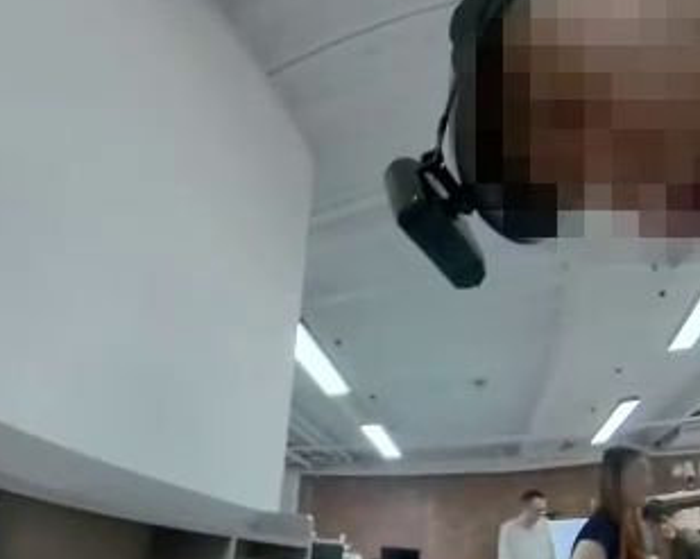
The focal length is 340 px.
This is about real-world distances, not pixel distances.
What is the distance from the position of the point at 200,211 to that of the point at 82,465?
55.3 cm

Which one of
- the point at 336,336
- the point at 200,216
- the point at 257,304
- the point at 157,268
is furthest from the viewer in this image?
the point at 336,336

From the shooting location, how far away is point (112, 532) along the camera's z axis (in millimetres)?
277

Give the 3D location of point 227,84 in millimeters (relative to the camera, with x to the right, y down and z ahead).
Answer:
(-335, -619, 1017)

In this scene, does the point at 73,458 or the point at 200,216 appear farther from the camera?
the point at 200,216

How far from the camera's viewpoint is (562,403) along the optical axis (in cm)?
353.7

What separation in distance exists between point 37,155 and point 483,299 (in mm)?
2579

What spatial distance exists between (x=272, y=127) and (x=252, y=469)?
117.6cm

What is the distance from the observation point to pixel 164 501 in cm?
33.4

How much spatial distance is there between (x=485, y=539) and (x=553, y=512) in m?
1.066

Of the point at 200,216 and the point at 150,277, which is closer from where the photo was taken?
the point at 150,277

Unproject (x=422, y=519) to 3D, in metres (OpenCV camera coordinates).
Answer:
(1.229, 3.296, 4.173)

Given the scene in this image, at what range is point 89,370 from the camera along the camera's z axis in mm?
343

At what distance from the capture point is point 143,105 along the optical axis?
0.611 metres

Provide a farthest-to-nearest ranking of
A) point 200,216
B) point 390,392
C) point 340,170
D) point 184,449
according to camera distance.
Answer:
point 390,392 → point 340,170 → point 200,216 → point 184,449

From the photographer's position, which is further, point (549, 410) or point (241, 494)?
point (549, 410)

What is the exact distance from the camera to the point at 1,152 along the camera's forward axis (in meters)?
0.306

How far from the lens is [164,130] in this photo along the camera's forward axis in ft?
2.140

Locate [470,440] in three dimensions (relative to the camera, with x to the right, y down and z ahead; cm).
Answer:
(176.2, 209.9, 444.2)

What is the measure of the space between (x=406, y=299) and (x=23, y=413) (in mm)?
2432

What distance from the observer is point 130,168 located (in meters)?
0.528

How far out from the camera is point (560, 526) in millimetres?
3537

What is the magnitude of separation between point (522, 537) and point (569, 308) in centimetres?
189.4
